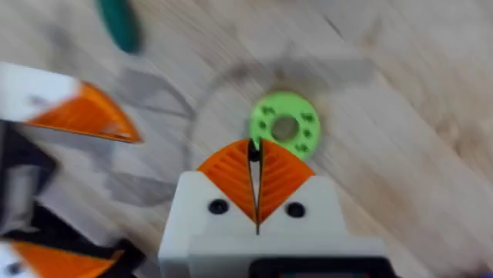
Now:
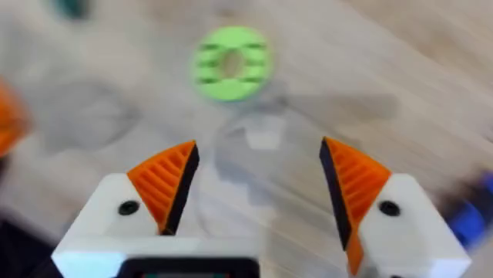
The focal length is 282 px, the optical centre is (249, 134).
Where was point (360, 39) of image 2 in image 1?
[409, 131]
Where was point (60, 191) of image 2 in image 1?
[99, 205]
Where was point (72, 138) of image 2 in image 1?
[121, 161]
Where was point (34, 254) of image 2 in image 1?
hidden
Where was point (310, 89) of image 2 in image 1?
[352, 164]
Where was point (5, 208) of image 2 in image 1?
[42, 210]
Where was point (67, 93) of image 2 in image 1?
hidden
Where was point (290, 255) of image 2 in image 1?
out of view
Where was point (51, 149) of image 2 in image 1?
[97, 166]
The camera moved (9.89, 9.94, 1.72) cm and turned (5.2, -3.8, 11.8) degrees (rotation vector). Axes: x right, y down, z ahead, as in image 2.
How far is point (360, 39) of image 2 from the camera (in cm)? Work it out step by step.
Match in image 1: (409, 131)
Lens distortion: small
With the camera's turn undone = (409, 131) rotated by (-5.2, 3.8, -11.8) degrees = (433, 121)
Parallax in y = 121 - 39 = 82 px
Pixels from centre = 121 - 134 = -13 px
Depth = (focal length * move down - pixels from centre * move ahead) / parallax = (282 * 9.94 - (-13) * 1.72) / 82 = (2803.08 - (-22.36)) / 82 = 2825.44 / 82 = 34.5 cm
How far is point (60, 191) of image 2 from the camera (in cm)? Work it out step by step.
Match in image 1: (99, 205)
Lens distortion: small
With the camera's turn undone = (99, 205) rotated by (-5.2, 3.8, -11.8) degrees = (138, 258)
Parallax in x = 138 - 60 = 78 px
Pixels from centre = 138 - 249 = -111 px
Depth = (focal length * move right - pixels from centre * move ahead) / parallax = (282 * 9.89 - (-111) * 1.72) / 78 = (2788.98 - (-190.92)) / 78 = 2979.9 / 78 = 38.2 cm
